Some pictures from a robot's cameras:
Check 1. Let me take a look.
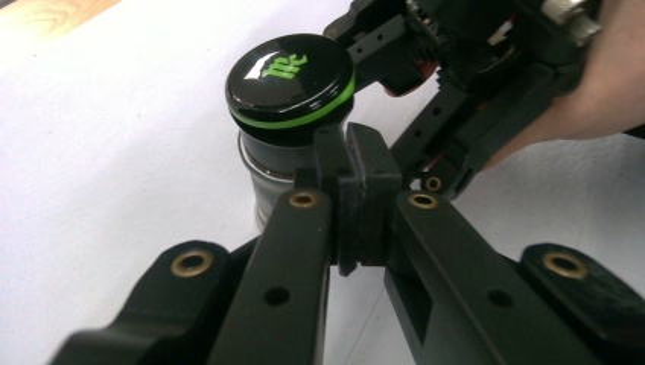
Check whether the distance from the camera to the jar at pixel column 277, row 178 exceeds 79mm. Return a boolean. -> true
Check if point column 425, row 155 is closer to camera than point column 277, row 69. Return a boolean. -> false
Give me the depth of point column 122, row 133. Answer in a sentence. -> The depth is 217mm.
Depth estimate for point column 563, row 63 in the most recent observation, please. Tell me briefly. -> Somewhere near 99mm.
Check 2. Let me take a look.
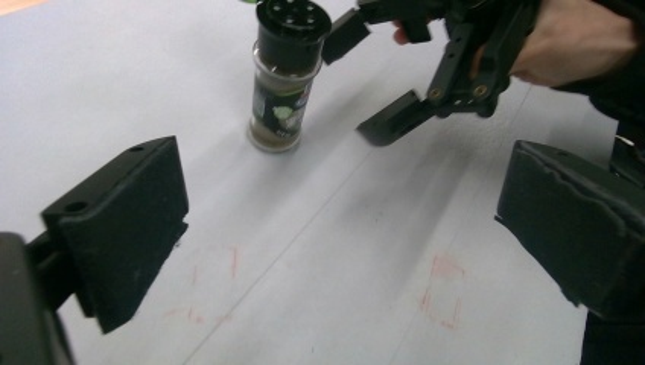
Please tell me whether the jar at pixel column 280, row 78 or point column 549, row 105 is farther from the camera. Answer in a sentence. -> It would be point column 549, row 105.
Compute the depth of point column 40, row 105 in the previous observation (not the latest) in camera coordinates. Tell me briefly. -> Somewhere near 222mm.
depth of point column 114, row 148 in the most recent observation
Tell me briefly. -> Estimated at 226mm.
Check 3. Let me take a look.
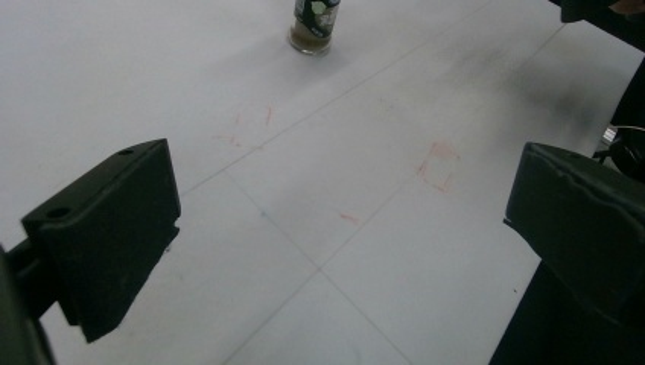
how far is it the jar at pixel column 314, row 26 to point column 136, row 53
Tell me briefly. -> Around 147mm, point to point.
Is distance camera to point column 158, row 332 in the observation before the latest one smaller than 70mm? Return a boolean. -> false
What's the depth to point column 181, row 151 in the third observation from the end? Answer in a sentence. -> I'd say 214mm.
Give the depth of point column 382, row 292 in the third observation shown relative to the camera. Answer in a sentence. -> It's roughly 201mm from the lens.
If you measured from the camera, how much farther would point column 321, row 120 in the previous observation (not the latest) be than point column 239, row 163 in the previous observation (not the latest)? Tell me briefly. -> Close to 41mm.
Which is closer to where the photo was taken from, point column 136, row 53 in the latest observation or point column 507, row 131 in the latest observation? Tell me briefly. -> Should be point column 136, row 53 in the latest observation.
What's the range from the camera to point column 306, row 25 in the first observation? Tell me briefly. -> Estimated at 280mm.
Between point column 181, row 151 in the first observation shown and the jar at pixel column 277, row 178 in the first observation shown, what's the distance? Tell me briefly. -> Close to 127mm.
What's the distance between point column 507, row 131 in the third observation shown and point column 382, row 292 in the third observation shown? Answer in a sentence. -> It's about 211mm.
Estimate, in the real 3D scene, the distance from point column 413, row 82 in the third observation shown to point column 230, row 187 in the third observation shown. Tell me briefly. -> roughly 205mm
